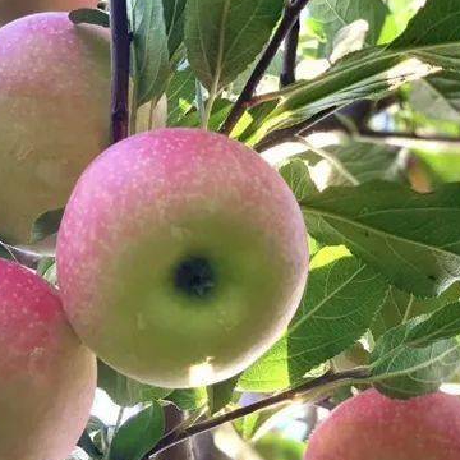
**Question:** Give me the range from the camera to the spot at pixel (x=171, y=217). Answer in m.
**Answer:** Around 0.475 m

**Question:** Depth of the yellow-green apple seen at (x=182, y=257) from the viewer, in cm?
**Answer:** Around 47.8 cm

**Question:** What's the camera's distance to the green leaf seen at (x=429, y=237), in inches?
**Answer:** Around 21.0 in

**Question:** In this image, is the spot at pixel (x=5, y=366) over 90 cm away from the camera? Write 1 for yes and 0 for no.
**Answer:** 0

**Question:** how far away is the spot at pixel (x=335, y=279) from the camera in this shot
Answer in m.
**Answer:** Around 0.572 m

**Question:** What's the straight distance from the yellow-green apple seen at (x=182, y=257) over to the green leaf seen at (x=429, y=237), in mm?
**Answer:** Around 98 mm

